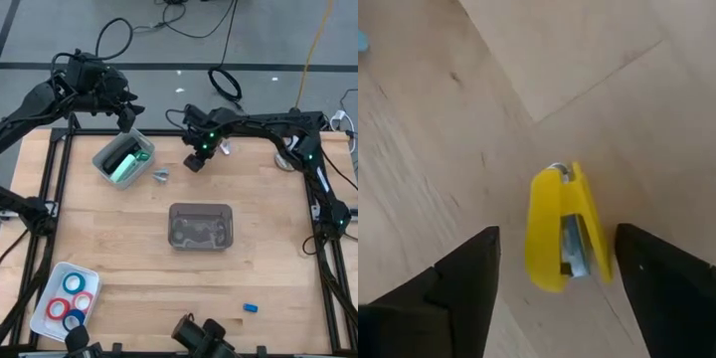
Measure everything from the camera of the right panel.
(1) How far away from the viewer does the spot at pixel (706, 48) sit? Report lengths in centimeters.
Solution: Close to 9.1cm.
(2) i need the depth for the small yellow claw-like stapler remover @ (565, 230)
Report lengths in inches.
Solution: Approximately 4.1in.
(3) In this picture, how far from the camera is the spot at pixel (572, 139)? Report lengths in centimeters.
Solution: Looks like 10.5cm.
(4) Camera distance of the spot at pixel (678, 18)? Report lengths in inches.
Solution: Depth: 3.6in.
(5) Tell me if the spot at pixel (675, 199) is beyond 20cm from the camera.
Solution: No
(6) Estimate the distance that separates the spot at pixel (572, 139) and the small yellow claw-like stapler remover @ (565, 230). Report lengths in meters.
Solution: Somewhere around 0.029m.
